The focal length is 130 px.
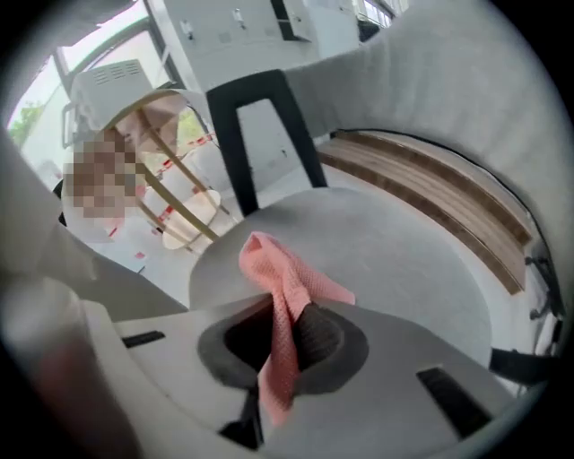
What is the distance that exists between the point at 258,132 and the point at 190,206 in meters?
0.64

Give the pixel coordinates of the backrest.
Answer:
(431, 98)

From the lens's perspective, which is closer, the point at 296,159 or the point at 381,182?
the point at 381,182

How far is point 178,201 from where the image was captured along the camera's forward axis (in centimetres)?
38.6

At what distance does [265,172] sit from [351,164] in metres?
0.63

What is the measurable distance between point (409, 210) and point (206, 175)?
1.42 metres

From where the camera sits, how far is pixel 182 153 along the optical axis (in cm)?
108.2

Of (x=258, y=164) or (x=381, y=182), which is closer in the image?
(x=381, y=182)

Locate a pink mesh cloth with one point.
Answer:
(290, 274)

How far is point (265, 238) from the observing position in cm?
11.8

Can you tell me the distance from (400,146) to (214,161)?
137.6 cm

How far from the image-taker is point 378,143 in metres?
0.82

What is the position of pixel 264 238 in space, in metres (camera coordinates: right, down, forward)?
(-0.020, 0.009, 0.118)

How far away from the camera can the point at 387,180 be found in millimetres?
680

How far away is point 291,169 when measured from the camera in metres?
1.11

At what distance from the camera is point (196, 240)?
509 mm

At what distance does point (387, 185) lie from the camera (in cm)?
69.6

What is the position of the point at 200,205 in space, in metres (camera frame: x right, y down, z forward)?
(-0.494, -0.125, 0.694)

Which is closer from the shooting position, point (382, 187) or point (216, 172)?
point (382, 187)
